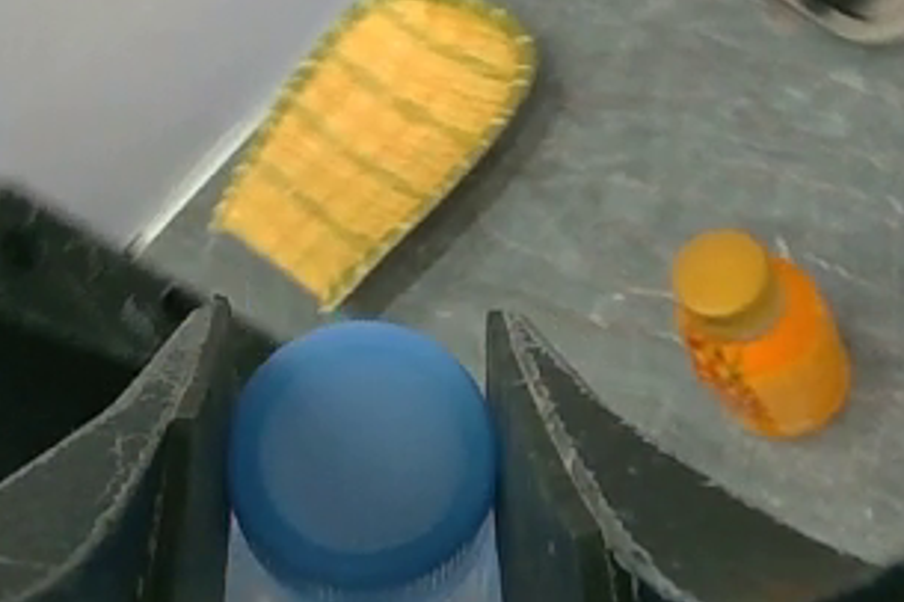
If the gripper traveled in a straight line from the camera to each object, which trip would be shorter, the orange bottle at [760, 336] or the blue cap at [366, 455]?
The blue cap
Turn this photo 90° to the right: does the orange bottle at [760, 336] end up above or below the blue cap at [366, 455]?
Below
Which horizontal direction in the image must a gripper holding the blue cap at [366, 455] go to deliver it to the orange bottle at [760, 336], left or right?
Right
